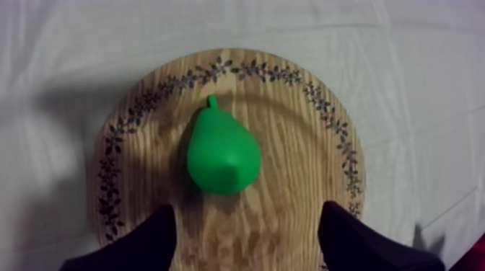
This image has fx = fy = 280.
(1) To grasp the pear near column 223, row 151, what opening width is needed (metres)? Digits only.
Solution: 0.075
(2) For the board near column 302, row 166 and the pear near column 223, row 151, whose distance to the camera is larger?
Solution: board
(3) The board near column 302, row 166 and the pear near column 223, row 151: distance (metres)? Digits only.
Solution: 0.116
